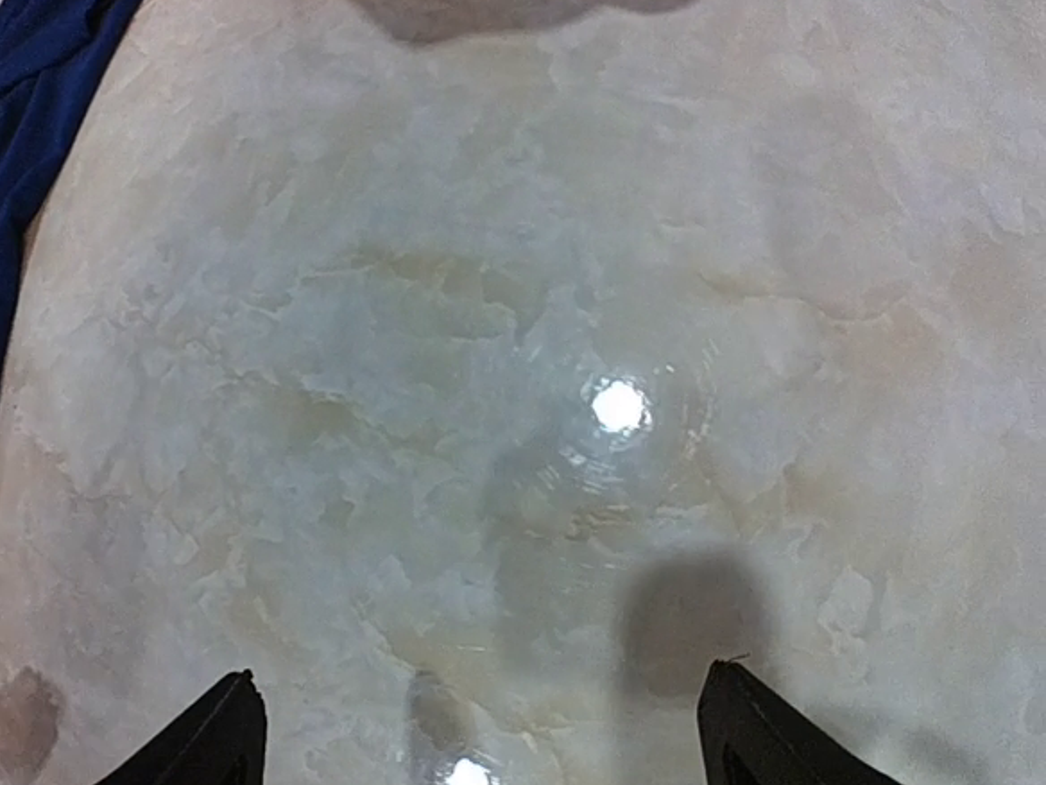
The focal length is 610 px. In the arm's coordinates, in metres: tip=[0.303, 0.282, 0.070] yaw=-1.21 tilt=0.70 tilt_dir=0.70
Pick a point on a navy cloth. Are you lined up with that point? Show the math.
Navy cloth: at (33, 74)
Spot straight below the gripper: (548, 642)
Error right in the picture ~ -0.300 m
Error up in the picture ~ 0.297 m
Picture right, in the arm's axes = (cos(yaw), sin(yaw)) = (cos(-1.21), sin(-1.21)) = (0.353, -0.936)
Picture up, in the arm's axes = (-sin(yaw), cos(yaw)) = (0.936, 0.353)
Move = error right * picture right + error up * picture up = -0.300 * (0.353, -0.936) + 0.297 * (0.936, 0.353) = (0.172, 0.386) m
Goal = tip + move = (0.303, 0.282) + (0.172, 0.386) = (0.475, 0.668) m
Length of the move = sqrt(0.172**2 + 0.386**2) = 0.423 m
Lined up (within 0.02 m)? 0.423 >= 0.02, so no
